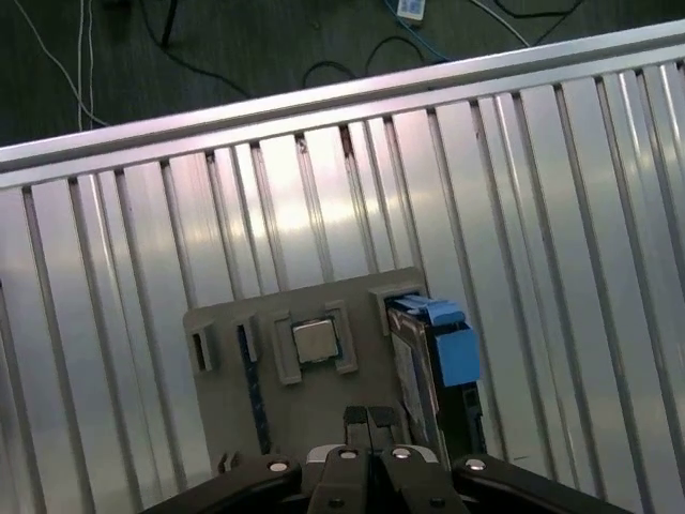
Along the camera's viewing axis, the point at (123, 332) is 36 cm out.
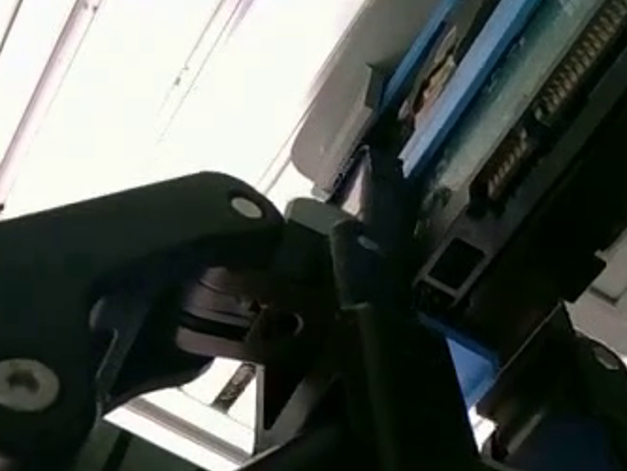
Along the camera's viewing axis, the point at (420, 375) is 9 cm out.
